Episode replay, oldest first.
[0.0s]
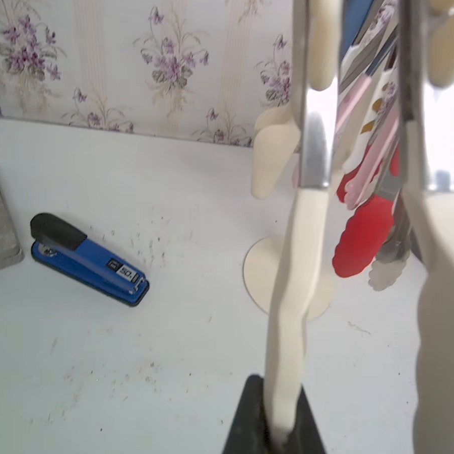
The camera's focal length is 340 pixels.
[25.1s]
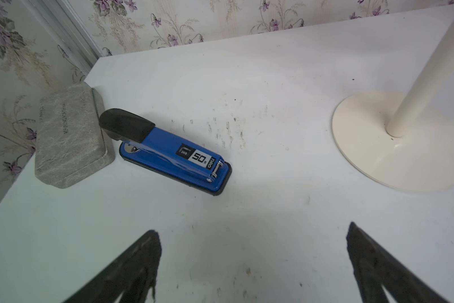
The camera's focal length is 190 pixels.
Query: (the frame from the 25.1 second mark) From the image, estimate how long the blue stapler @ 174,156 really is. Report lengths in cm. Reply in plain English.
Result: In real life, the blue stapler @ 174,156 is about 14.9 cm long.
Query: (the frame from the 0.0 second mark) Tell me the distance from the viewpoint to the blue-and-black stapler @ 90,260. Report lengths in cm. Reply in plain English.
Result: Relative to the camera, the blue-and-black stapler @ 90,260 sits at a depth of 39.8 cm.
